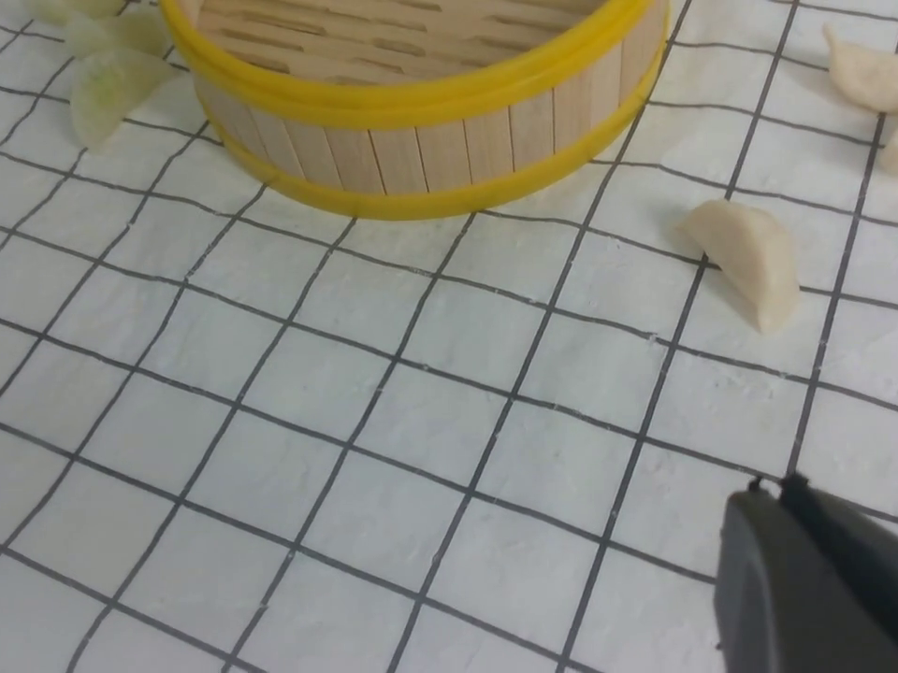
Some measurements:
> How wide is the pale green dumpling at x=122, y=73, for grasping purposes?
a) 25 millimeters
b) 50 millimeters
b
